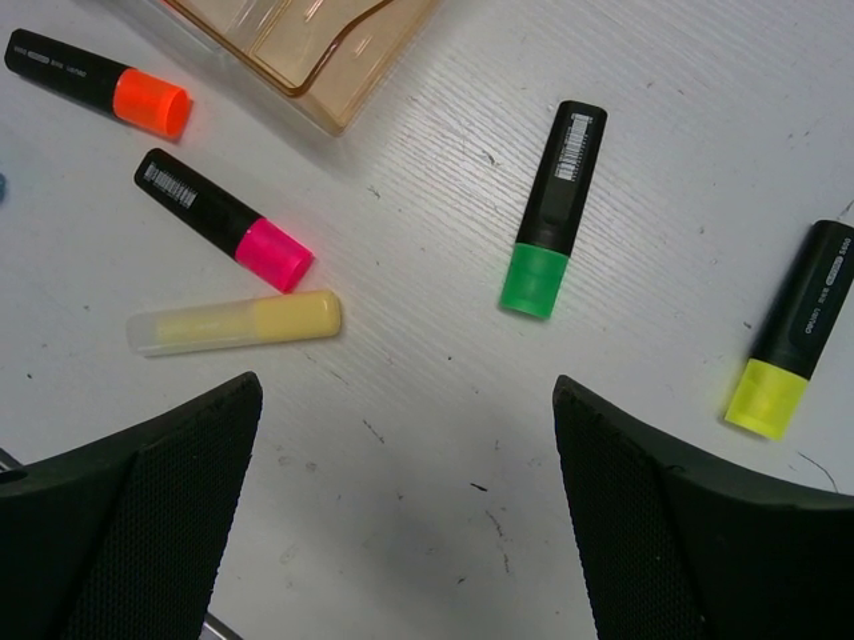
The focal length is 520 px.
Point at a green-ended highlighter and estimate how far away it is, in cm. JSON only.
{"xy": [550, 210], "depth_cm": 24.9}
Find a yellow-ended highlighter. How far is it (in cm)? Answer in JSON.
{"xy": [791, 327], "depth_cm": 23.9}
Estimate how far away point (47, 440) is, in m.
0.300
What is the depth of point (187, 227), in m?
0.285
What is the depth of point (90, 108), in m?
0.288
